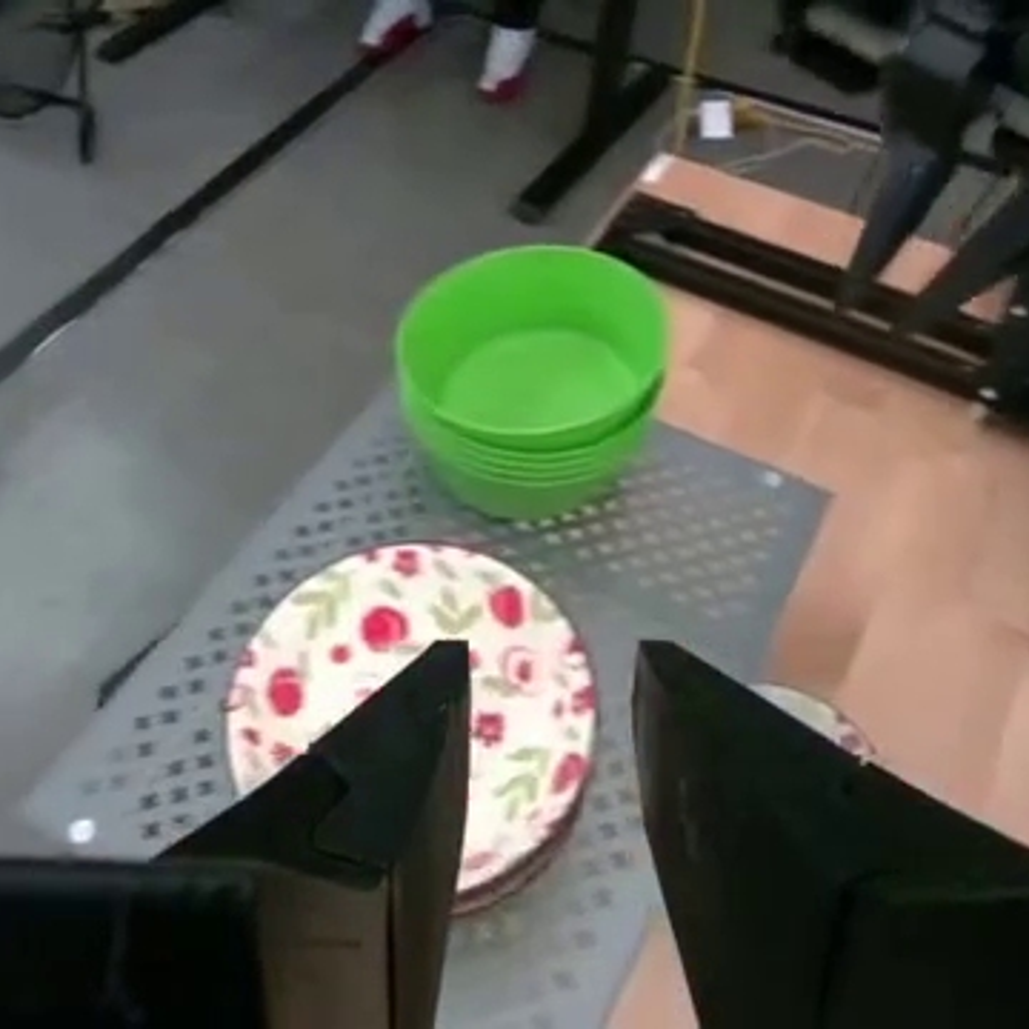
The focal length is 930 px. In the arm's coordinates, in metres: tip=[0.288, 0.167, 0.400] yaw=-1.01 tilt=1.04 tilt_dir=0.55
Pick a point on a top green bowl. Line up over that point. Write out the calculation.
Top green bowl: pixel (533, 338)
Going straight down, the gripper lands: below the image
Offset right in the image ≈ 0.033 m
Offset up in the image ≈ 0.314 m
Image right, in the arm's axes = (cos(yaw), sin(yaw)) = (cos(-1.01), sin(-1.01)) = (0.532, -0.847)
Image up, in the arm's axes = (-sin(yaw), cos(yaw)) = (0.847, 0.532)
Move = offset right × image right + offset up × image up = 0.033 × (0.532, -0.847) + 0.314 × (0.847, 0.532) = (0.284, 0.139) m
New position = tip + move = (0.288, 0.167) + (0.284, 0.139) = (0.572, 0.306) m
Distance to move = √(0.284² + 0.139²) = 0.316 m
Lined up before moving (within 0.02 m)? 0.316 ≥ 0.02, so no
